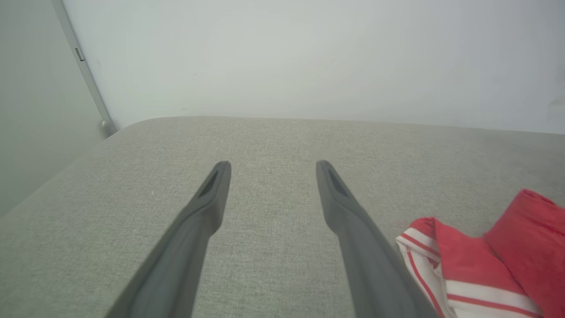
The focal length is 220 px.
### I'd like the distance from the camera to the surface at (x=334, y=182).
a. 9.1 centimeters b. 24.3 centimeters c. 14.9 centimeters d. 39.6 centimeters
a

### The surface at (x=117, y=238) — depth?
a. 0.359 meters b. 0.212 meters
b

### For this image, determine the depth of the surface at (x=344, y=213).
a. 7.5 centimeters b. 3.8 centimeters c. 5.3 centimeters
a

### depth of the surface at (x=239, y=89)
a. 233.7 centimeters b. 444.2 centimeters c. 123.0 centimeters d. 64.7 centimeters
d

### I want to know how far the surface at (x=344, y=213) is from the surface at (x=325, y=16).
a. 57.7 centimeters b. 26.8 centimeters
a

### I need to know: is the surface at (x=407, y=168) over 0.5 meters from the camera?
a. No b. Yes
a

